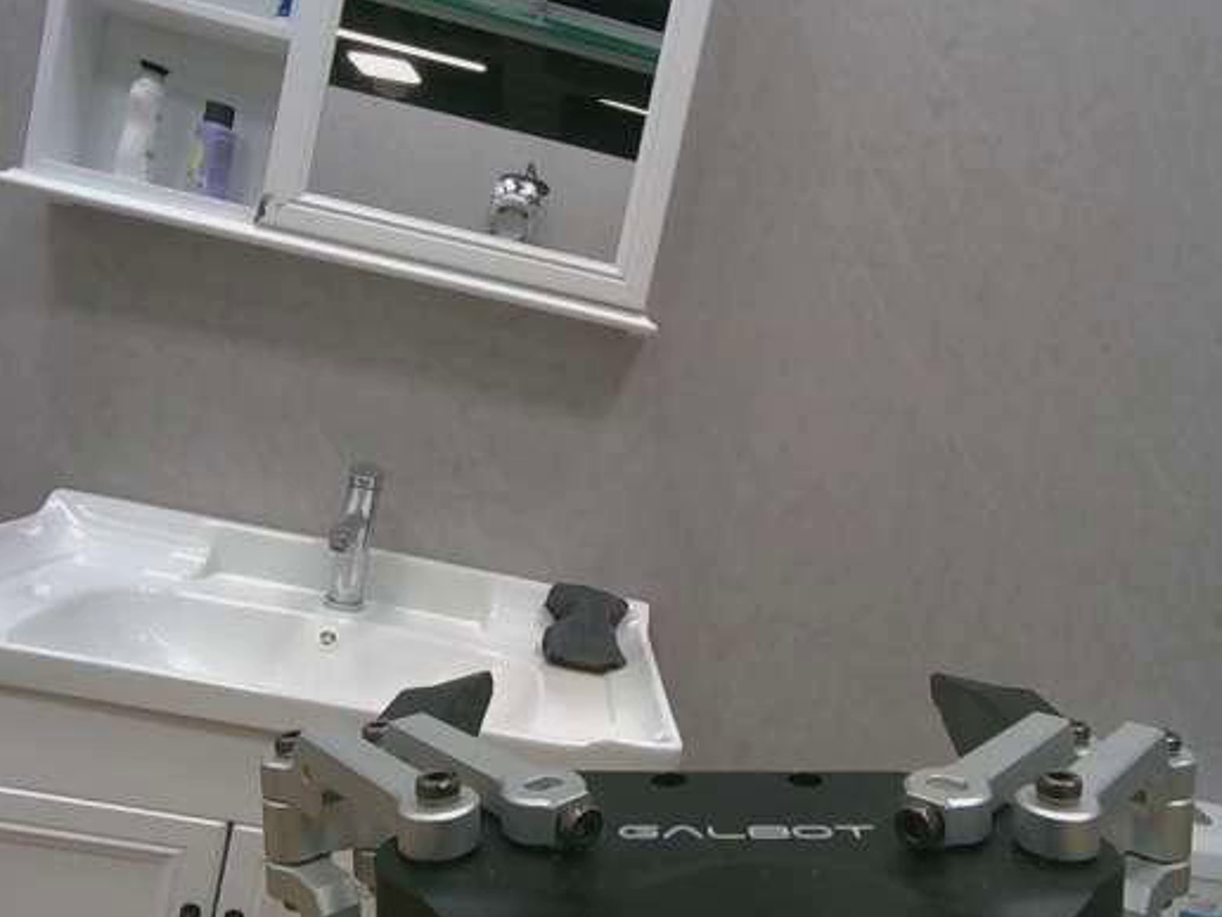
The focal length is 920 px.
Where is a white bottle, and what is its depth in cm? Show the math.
Pixel: (145, 98)
Opposite edges: (131, 177), (149, 62)
Apparent size = √((149 − 131)² + (177 − 62)²) = 116 px
Real size ≈ 14.0 cm
Depth = focal length × real size / apparent size = 920 × 14.0 / 116 = 111.0 cm
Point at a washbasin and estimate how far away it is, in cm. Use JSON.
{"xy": [107, 600], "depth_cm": 104.0}
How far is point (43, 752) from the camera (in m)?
0.79
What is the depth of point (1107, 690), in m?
1.38
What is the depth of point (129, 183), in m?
1.08
